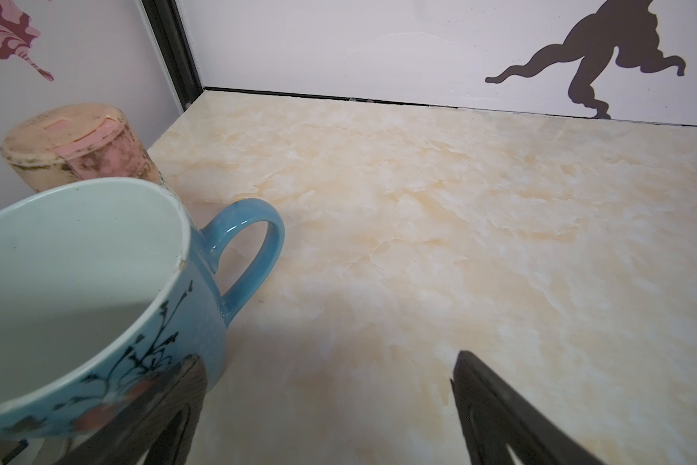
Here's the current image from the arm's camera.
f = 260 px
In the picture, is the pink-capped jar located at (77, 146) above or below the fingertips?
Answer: Above.
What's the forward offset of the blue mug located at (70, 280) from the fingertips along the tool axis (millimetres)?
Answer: 29 mm.
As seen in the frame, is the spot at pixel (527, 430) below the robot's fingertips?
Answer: Yes.
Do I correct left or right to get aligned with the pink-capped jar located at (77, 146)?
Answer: Left.
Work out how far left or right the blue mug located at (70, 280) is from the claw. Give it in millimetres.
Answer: Left by 112 mm.
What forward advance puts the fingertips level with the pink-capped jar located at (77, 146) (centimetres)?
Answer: 4.9 cm.
